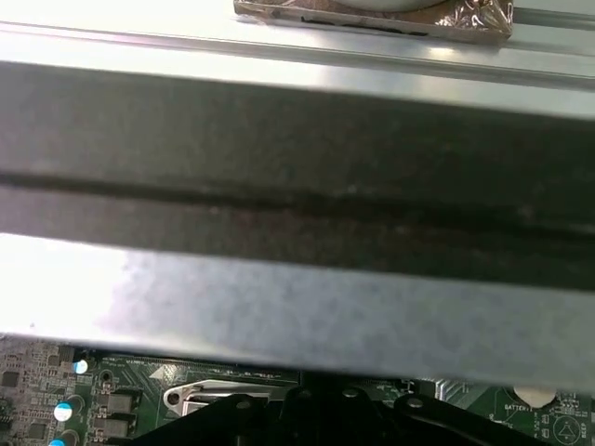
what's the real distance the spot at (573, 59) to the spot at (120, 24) Approx. 269 mm
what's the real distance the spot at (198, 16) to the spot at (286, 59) Approx. 58 mm
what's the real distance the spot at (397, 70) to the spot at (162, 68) Approx. 137 mm
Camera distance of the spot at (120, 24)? Approx. 214 mm
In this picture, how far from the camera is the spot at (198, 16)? Approx. 215 mm
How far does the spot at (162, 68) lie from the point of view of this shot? Approx. 212 mm
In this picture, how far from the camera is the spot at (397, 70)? Approx. 216 mm
